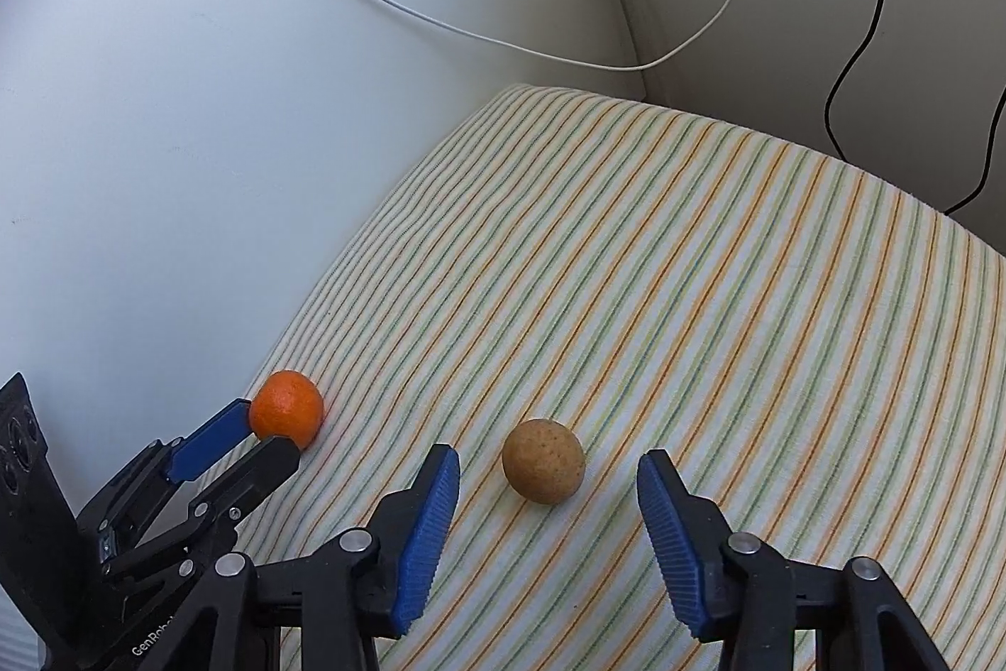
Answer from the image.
Would the mandarin seen at (x=286, y=410) have to shift right in the image to move horizontally toward the small brown round fruit seen at (x=543, y=461)?
1: yes
2: no
-> 1
Which way would a fan aimed from the mandarin seen at (x=286, y=410) at the small brown round fruit seen at (x=543, y=461) push the air, left or right as seen by the camera?
1: left
2: right
-> 2
